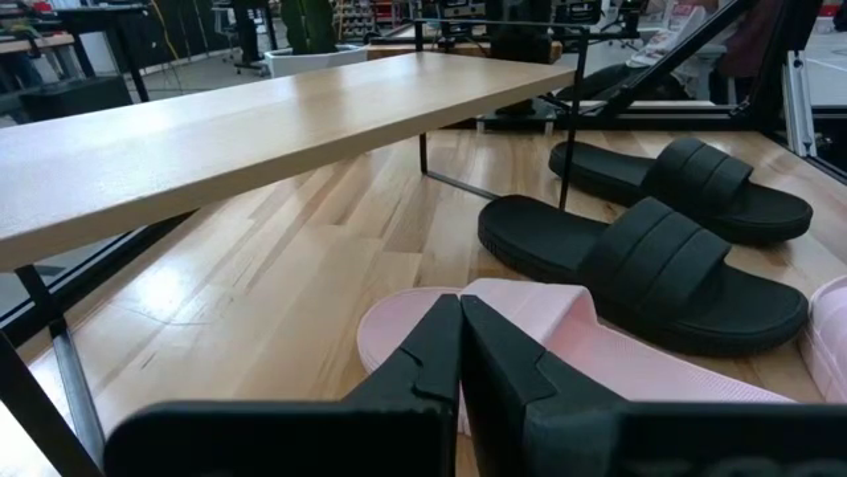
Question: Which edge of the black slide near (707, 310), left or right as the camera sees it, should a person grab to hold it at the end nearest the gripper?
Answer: left

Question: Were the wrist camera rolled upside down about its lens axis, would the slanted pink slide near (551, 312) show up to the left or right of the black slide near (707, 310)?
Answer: right

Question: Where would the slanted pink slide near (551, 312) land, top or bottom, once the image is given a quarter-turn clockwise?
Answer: bottom

